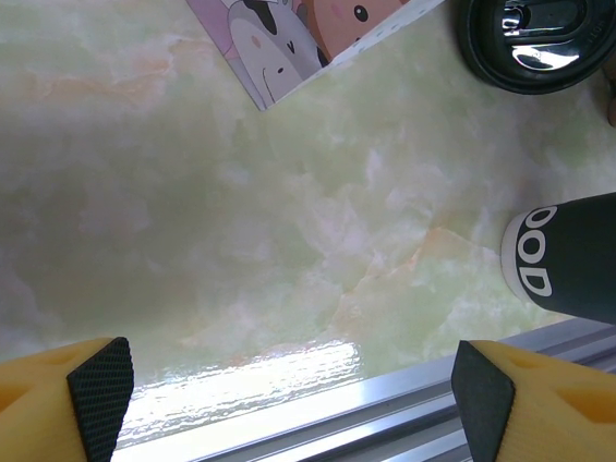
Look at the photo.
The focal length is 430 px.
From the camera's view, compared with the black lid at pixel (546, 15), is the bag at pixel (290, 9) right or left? Left
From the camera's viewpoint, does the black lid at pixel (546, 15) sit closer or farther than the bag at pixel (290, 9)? Farther
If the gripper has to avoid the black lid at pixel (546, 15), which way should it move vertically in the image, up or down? Down
